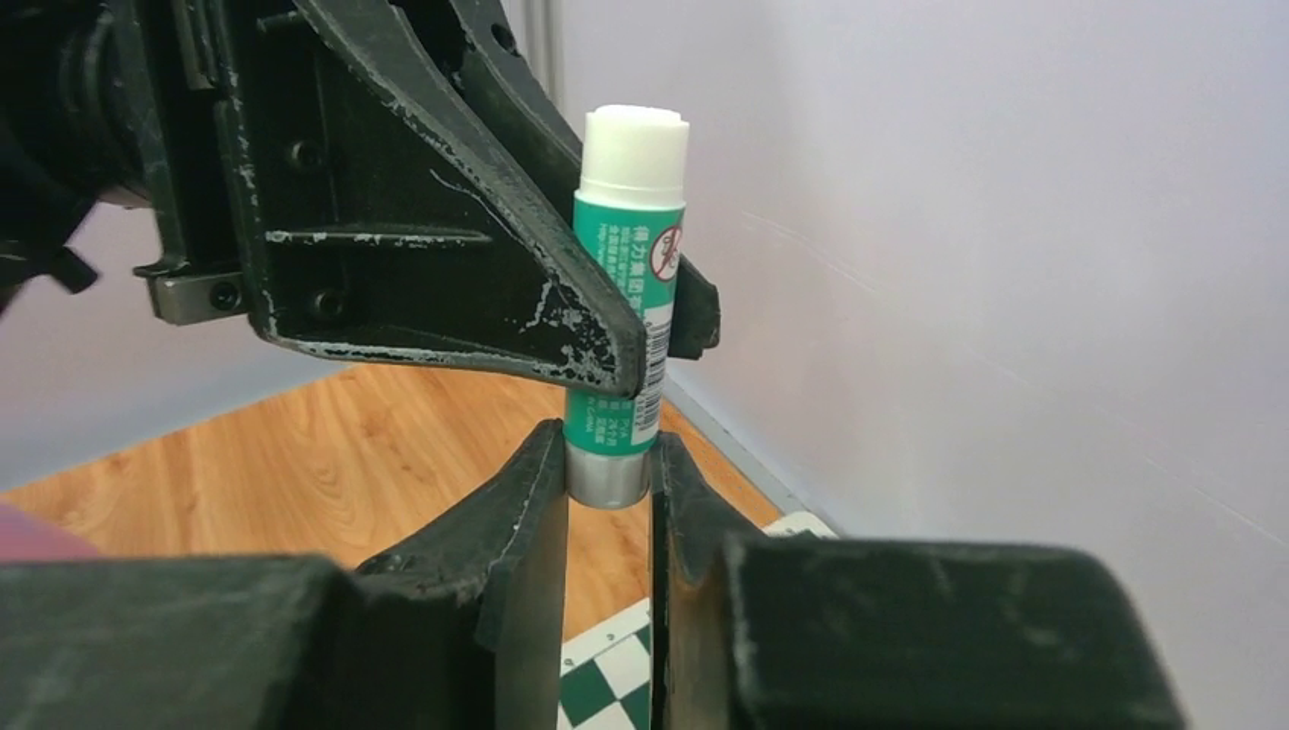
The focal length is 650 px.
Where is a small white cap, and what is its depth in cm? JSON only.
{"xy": [637, 136], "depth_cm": 10.4}
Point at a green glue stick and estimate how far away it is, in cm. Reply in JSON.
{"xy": [628, 201], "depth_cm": 10.6}
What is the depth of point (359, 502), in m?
0.600
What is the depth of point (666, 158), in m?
0.106
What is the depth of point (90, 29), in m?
0.158
